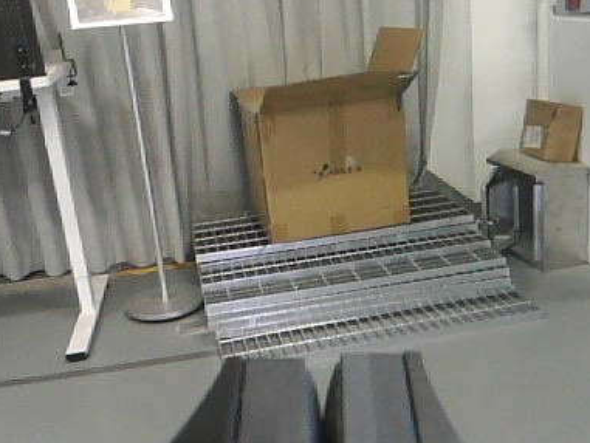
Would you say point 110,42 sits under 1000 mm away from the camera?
No
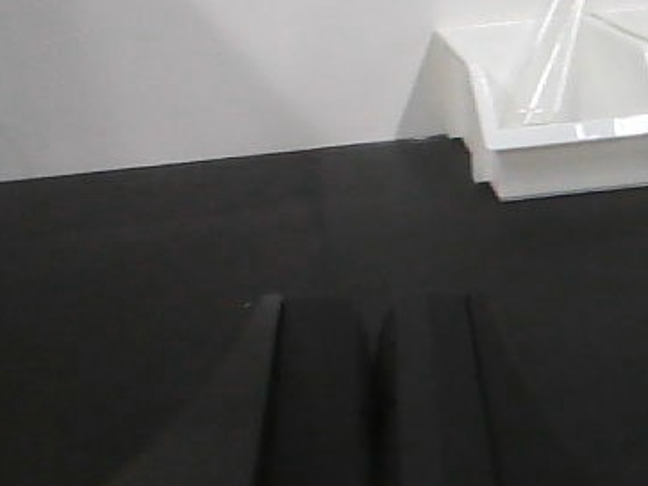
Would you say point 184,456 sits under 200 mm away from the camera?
Yes
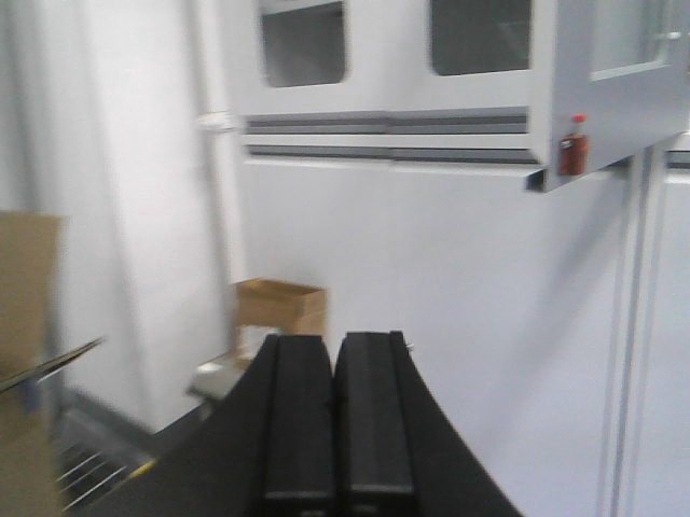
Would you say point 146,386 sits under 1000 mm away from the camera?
No
